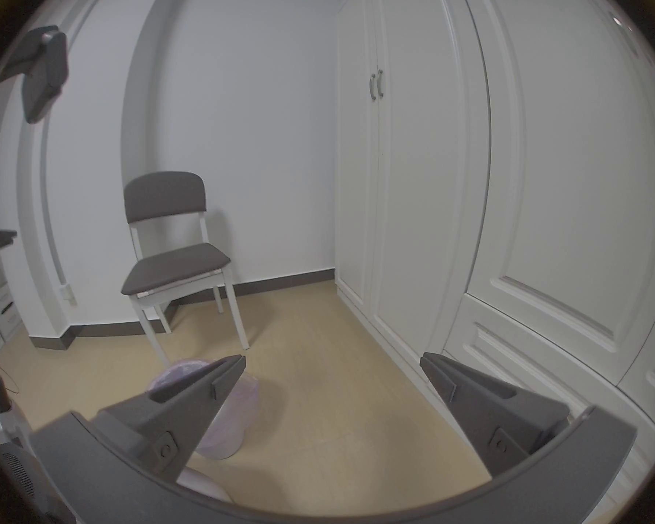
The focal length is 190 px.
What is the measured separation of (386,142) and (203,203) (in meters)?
0.847

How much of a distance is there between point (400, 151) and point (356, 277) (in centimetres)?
59.0

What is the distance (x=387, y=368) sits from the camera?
0.686 metres

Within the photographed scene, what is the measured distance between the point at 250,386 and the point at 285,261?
0.885 metres

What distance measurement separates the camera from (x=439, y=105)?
0.339 m

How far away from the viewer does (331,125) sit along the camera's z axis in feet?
3.440

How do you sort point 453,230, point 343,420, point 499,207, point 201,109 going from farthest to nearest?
point 201,109 → point 343,420 → point 453,230 → point 499,207

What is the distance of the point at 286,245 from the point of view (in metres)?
1.221

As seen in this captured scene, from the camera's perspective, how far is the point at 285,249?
1.228 meters

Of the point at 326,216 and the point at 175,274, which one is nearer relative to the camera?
the point at 175,274

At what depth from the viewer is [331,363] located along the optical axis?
72.7 centimetres

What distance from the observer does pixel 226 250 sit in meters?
1.085

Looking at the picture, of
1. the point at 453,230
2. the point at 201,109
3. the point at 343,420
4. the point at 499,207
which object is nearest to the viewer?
the point at 499,207

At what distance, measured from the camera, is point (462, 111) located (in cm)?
29.2

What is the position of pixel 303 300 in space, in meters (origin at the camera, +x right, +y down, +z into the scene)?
(-0.155, 0.240, 1.177)

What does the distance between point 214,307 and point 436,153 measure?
4.345 ft

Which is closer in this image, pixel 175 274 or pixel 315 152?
pixel 175 274

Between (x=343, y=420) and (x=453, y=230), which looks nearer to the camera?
(x=453, y=230)

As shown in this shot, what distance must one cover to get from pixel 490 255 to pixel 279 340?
34.15 inches

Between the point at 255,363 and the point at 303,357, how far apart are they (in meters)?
0.208

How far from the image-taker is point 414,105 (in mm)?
408

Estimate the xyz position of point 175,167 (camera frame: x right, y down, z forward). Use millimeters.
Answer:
(-850, -529, 817)

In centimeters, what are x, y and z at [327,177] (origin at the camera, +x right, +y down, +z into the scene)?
(-0.1, -54.4, 116.1)
